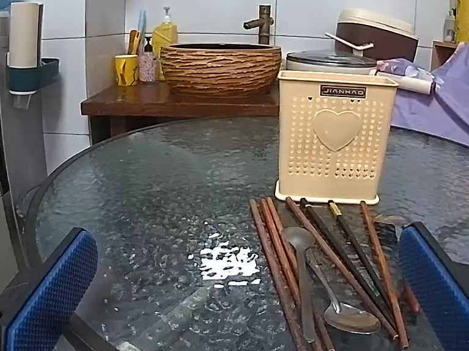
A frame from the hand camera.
**Find the true width of the cream perforated utensil holder. [millimetres]**
131

**What's the distance from my viewpoint to the wooden chopstick seen at 366,215 (millimetres)?**
416

**If you measured from the camera, would the grey metal spoon seen at 295,237 or the cream perforated utensil holder be closer?**
grey metal spoon

